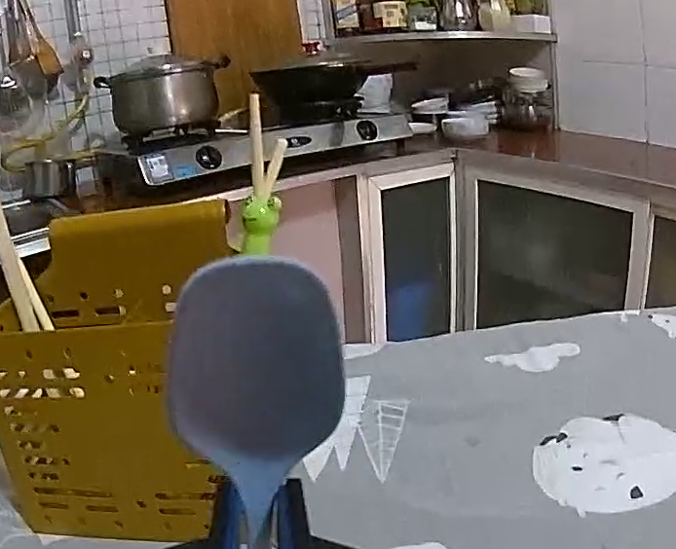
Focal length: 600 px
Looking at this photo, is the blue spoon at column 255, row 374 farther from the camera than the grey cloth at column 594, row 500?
Nope.

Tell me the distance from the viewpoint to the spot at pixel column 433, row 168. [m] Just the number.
1.503

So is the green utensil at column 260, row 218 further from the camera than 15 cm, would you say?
Yep.

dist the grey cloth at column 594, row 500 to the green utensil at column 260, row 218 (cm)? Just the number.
24.2

